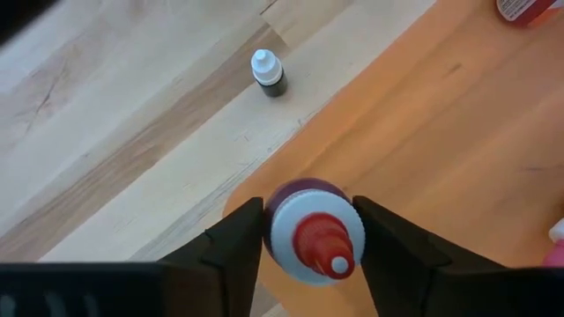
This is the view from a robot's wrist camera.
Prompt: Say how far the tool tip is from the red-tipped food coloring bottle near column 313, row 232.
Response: 1.3 inches, roughly.

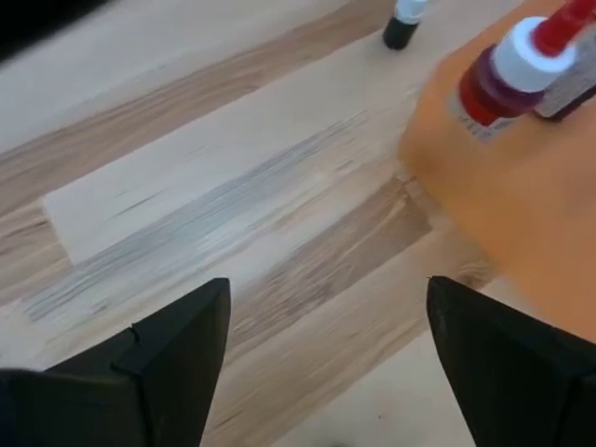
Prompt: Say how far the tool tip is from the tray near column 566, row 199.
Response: 8.9 inches, roughly.

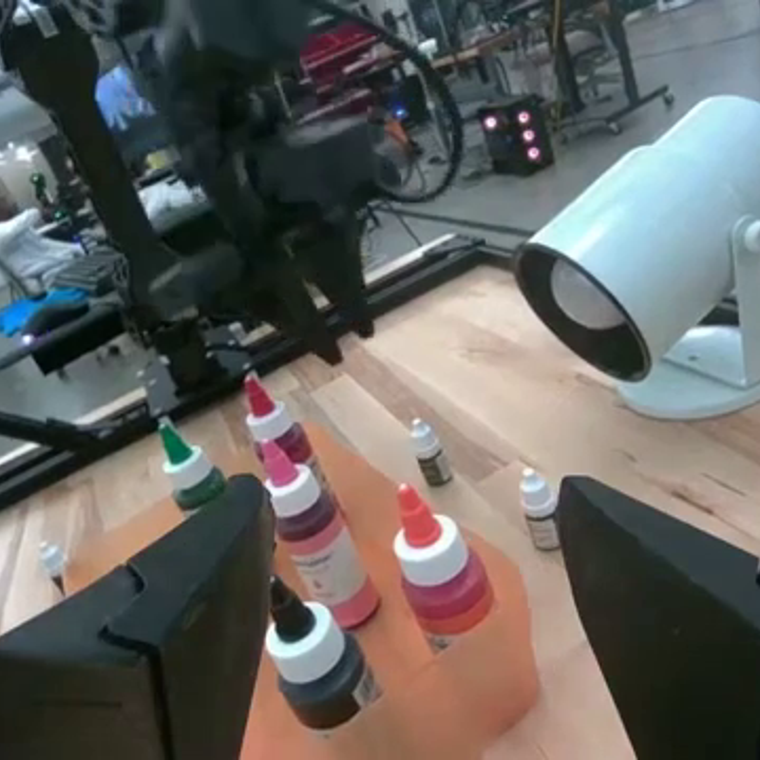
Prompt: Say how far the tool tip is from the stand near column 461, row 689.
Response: 7.7 inches, roughly.

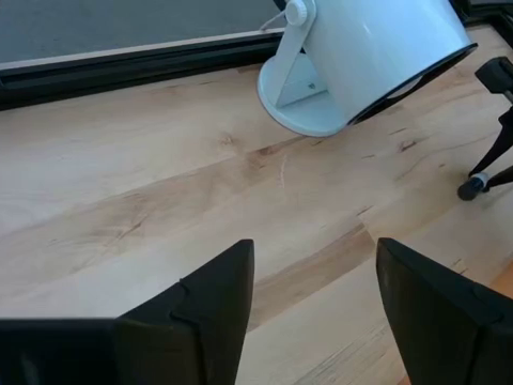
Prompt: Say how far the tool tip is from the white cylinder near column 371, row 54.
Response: 6.8 inches, roughly.

